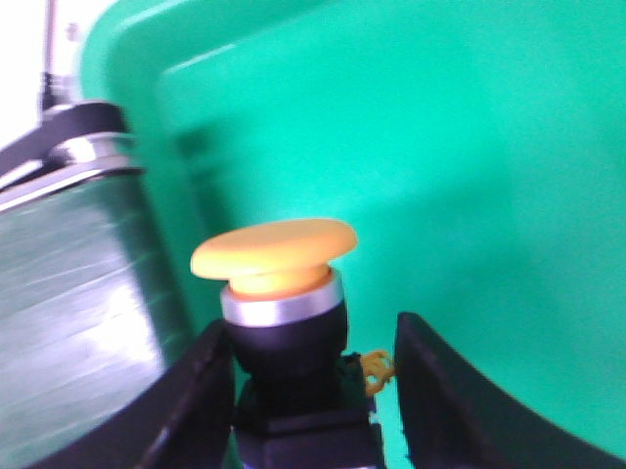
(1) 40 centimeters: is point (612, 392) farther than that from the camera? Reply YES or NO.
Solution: NO.
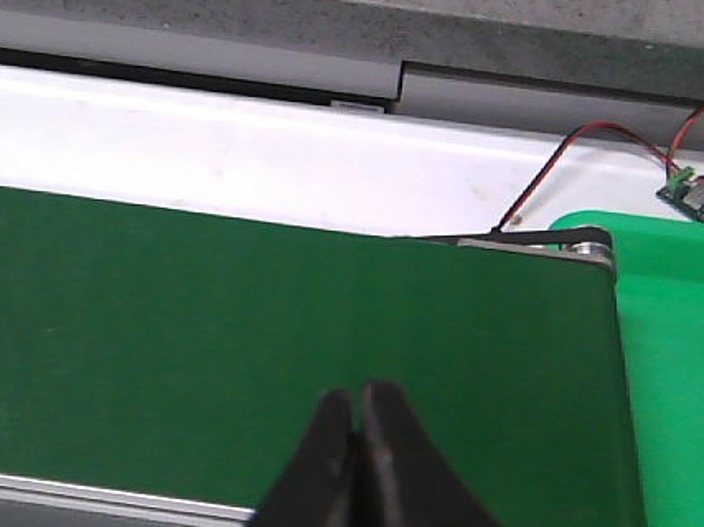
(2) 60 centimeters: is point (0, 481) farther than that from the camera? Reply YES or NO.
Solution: NO.
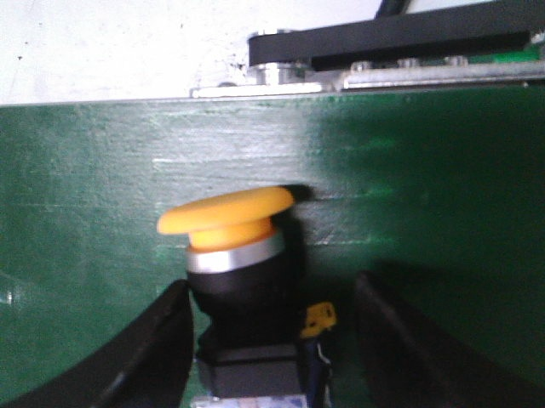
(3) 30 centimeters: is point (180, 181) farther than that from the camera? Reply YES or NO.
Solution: NO.
